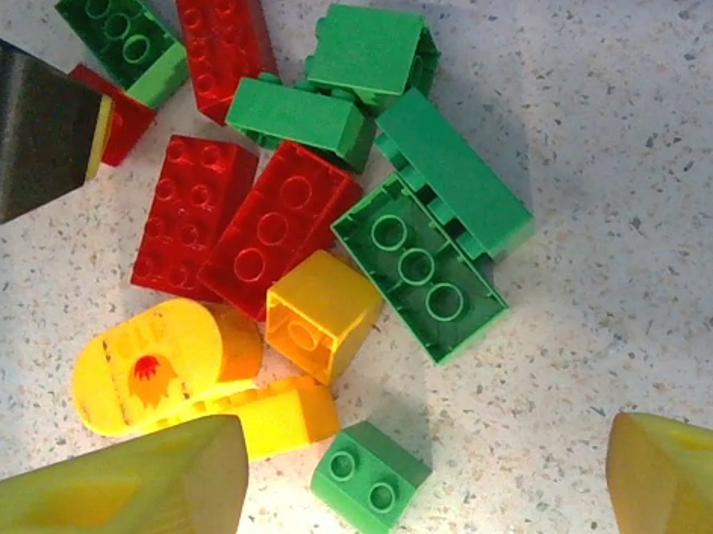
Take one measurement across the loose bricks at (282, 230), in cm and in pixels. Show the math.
Real span ≈ 6.4 cm
Edge pixels: (233, 305), (328, 161)
Span in pixels = √((328 - 233)² + (305 - 161)²) = 173 px
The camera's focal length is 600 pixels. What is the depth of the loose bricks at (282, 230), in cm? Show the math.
Distance from the camera = focal length × real span / span in pixels = 600 × 6.4 / 173 = 22.2 cm
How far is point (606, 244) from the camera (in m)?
0.22
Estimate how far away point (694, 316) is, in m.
0.21
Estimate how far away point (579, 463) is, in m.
0.20
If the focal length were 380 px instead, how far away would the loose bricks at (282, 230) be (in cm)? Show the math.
Distance from the camera = focal length × real span / span in pixels = 380 × 6.4 / 173 = 14.1 cm
